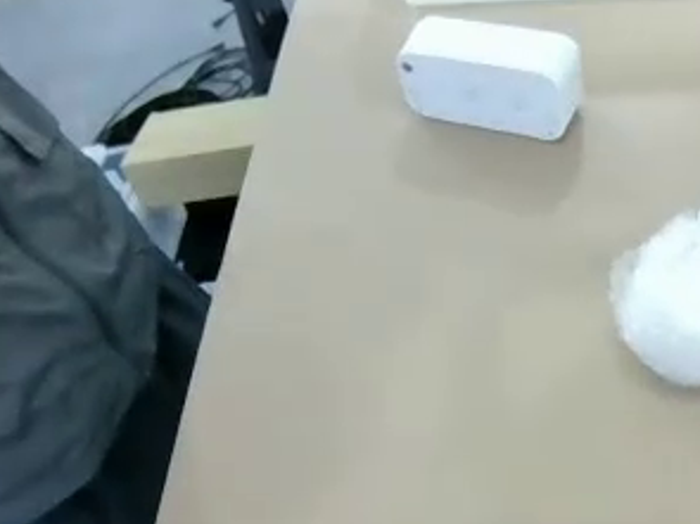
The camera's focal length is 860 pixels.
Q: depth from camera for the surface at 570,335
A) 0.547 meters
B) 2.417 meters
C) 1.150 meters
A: A
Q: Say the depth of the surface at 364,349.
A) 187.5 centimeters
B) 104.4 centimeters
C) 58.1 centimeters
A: C
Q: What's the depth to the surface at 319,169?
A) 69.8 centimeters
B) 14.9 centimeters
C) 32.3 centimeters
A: A
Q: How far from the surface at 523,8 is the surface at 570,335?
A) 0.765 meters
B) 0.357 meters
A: B
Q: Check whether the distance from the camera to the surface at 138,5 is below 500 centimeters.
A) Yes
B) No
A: A
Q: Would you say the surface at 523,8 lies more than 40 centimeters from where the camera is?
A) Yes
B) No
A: A
